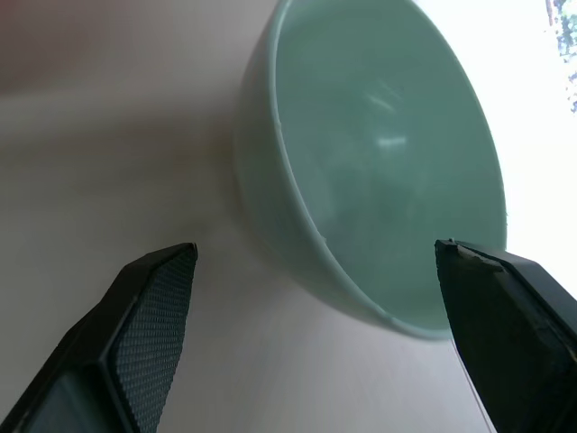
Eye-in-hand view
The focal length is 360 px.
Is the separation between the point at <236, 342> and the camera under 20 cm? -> Yes
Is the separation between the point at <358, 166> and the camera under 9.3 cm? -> No
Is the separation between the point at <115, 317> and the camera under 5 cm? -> No
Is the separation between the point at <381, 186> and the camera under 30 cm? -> Yes
